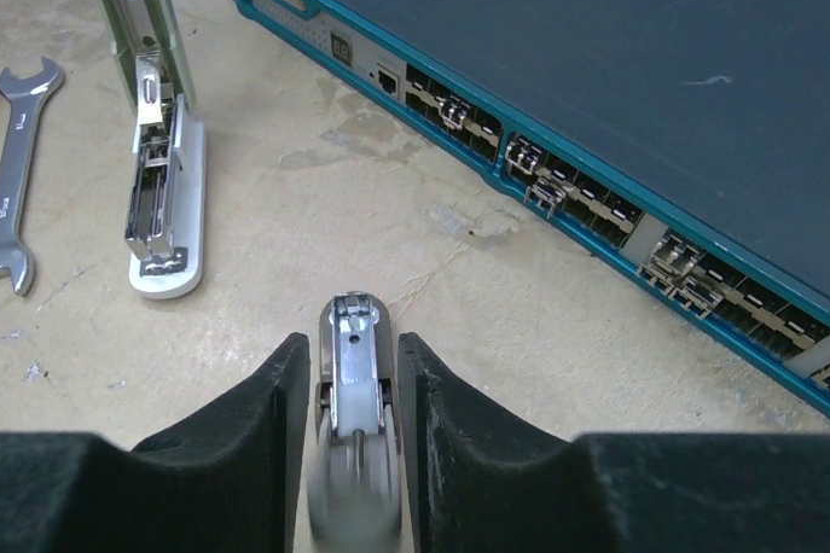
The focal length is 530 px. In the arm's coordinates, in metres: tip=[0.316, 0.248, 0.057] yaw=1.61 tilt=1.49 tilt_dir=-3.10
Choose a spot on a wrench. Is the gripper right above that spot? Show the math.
Wrench: at (1, 257)
Spot straight below the gripper: (359, 386)
Error right in the picture ≈ -0.159 m
Error up in the picture ≈ 0.070 m
Picture right, in the arm's axes = (cos(yaw), sin(yaw)) = (cos(1.61), sin(1.61)) = (-0.039, 0.999)
Picture up, in the arm's axes = (-sin(yaw), cos(yaw)) = (-0.999, -0.039)
Move = error right * picture right + error up * picture up = -0.159 * (-0.039, 0.999) + 0.070 * (-0.999, -0.039) = (-0.064, -0.162) m
New position = tip + move = (0.316, 0.248) + (-0.064, -0.162) = (0.252, 0.086) m
Distance to move = sqrt((-0.064)^2 + (-0.162)^2) = 0.174 m
Lined up (within 0.02 m)? 0.174 >= 0.02, so no
